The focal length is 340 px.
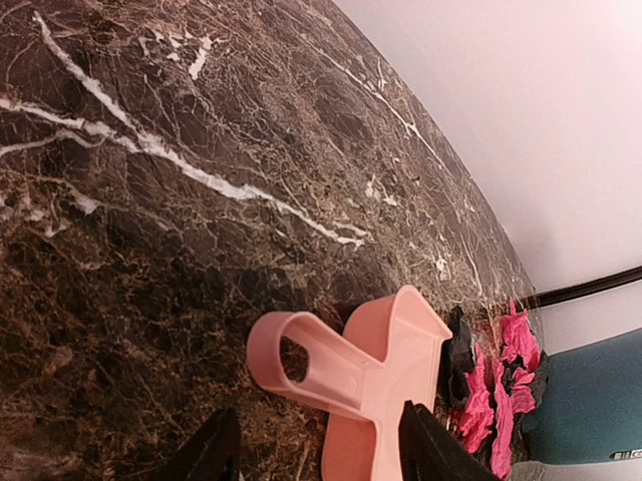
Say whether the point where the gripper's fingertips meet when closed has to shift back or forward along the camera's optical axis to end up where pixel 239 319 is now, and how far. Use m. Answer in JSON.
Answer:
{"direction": "forward", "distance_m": 0.048}

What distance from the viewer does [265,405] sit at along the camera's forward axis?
0.14m

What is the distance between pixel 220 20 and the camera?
0.602 feet

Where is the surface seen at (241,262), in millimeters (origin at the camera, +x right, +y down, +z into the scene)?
(-31, 9, 149)

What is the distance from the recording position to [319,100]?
23.7cm

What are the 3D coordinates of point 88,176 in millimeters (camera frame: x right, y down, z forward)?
(-83, -24, 107)

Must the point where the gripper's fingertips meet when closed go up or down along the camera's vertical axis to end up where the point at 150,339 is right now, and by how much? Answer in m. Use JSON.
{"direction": "up", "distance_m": 0.019}

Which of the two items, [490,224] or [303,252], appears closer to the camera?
[303,252]

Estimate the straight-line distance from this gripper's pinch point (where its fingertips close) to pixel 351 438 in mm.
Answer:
61

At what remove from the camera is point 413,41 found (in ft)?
1.25

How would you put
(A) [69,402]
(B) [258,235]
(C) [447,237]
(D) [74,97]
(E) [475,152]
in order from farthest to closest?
(E) [475,152], (C) [447,237], (B) [258,235], (D) [74,97], (A) [69,402]

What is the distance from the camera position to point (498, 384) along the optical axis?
319 millimetres

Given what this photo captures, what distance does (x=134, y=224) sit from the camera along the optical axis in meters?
0.12

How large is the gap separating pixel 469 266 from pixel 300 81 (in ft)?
0.93

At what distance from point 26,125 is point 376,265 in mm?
210

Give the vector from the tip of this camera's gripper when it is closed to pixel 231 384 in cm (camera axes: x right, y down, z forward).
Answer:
(-3.5, 0.3, 3.5)

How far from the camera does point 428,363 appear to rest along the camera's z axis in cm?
23.6

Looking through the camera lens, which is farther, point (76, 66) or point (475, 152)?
point (475, 152)

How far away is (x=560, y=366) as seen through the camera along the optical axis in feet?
1.42

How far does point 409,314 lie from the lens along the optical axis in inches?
8.39

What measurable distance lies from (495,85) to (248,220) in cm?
43.5

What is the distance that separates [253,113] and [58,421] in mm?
172

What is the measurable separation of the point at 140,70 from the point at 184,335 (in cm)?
12.0

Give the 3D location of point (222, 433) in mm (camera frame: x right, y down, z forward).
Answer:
(-24, 50, 79)

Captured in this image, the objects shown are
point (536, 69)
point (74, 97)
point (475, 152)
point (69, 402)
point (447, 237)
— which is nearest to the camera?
point (69, 402)

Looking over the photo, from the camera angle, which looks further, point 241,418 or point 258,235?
point 258,235

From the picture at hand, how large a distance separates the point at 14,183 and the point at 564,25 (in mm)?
547
